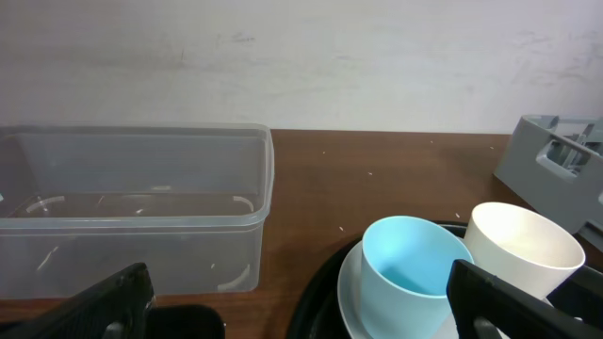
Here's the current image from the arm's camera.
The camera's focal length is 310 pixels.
Determine the axial distance between the fingertips and the light blue cup.
A. 61 mm B. 184 mm C. 89 mm D. 128 mm
D
From the tips of the fingers, how far is it to the black tray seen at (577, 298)?
A. 1389 mm B. 693 mm C. 346 mm
C
need to line the fingers up with the light blue cup, which way, left or right?
A. left B. right
B
